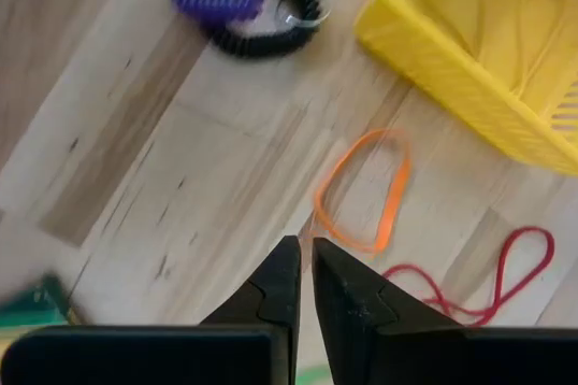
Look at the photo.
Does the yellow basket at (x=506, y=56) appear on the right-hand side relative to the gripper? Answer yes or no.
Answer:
Yes
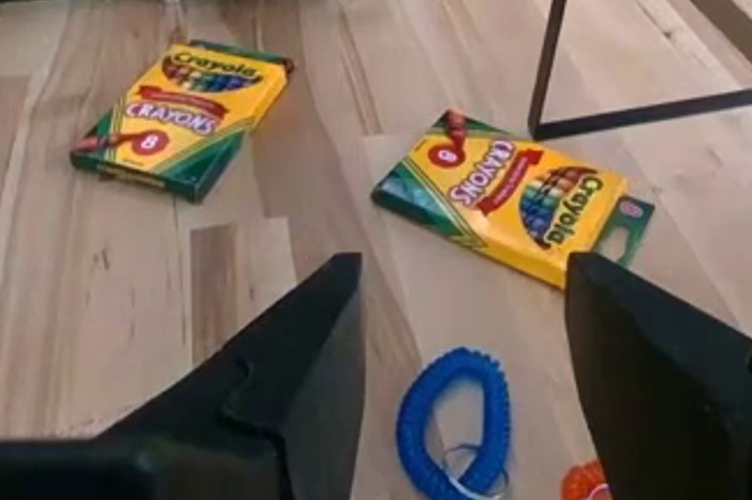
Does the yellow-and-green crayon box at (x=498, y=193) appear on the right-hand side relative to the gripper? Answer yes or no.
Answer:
Yes
